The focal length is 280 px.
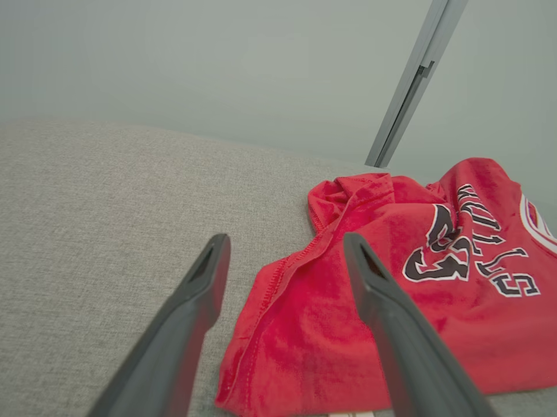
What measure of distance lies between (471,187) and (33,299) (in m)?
0.40

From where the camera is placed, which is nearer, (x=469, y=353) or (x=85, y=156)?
(x=469, y=353)

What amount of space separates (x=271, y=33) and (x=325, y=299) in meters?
0.56

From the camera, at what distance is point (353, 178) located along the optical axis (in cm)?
28.0

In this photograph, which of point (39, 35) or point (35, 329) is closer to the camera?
point (35, 329)

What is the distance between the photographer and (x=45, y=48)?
58.0cm

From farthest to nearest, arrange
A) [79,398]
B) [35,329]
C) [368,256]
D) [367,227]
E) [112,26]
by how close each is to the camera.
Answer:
[112,26] > [367,227] > [35,329] > [79,398] > [368,256]

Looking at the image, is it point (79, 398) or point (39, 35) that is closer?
point (79, 398)

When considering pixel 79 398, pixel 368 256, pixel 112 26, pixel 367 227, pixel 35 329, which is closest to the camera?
pixel 368 256

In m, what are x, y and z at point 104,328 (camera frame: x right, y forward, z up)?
(-0.096, 0.157, -0.067)

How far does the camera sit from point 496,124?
26.42 inches

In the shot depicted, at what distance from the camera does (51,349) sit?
0.14m

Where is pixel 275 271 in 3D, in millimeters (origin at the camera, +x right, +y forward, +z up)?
(-2, 196, -44)

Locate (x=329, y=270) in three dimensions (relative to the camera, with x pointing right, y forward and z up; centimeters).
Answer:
(3.3, 18.2, -4.1)

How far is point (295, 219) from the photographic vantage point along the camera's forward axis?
0.26 metres

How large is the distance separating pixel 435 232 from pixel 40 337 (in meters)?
0.28

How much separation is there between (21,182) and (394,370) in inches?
12.51

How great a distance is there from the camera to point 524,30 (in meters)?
0.56

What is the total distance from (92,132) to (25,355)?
0.29 metres

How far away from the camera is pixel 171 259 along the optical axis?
202mm

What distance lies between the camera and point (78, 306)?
0.17 meters

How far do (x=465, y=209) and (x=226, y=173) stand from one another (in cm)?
25.2

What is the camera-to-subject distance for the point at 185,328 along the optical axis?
0.07 m
